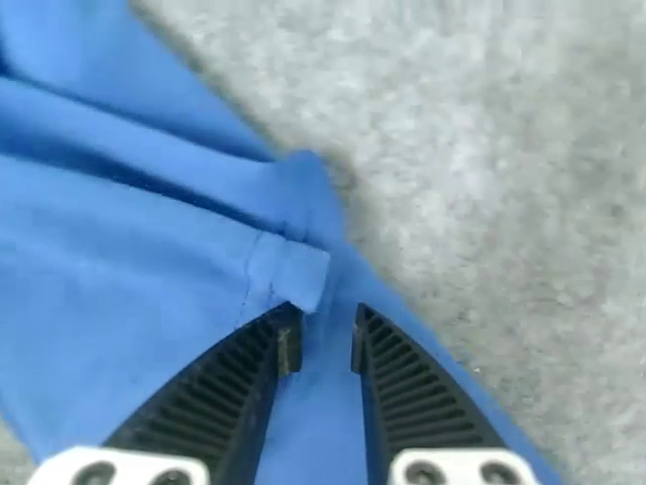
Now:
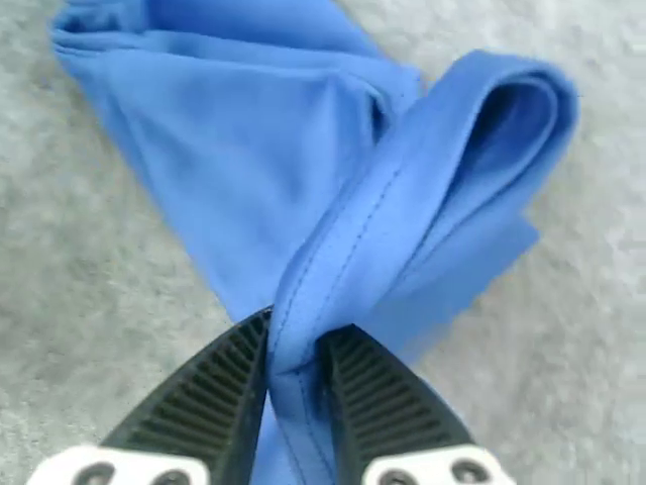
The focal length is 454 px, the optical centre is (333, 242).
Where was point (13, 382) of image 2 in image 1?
out of view
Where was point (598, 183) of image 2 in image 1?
[613, 357]
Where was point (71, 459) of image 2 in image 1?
on the gripper
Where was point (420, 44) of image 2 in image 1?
[364, 176]
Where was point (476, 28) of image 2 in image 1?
[450, 154]
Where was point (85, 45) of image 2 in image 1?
out of view
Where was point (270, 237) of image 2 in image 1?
hidden
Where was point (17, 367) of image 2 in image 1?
out of view
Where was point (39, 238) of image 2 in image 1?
out of view
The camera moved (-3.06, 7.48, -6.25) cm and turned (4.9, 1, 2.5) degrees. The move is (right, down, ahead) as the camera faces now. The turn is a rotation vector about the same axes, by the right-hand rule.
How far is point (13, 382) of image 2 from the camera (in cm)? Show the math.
Match in image 1: out of view, so can't triangulate
Estimated depth ≈ 21.0 cm
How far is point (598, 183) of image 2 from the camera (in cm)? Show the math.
Match in image 1: (613, 357)
Lens distortion: small
With the camera's turn undone = (613, 357) rotated by (-4.9, -1, -2.5) degrees = (615, 385)
Disparity in y = 385 − 183 = 202 px
Pixels from centre = 385 − 242 = 143 px
Depth = (focal length × move down − pixels from centre × move ahead) ÷ disparity = (454 × 7.48 − 143 × (-6.25)) ÷ 202 = (3395.92 − (-893.75)) ÷ 202 = 4289.67 ÷ 202 = 21.2 cm
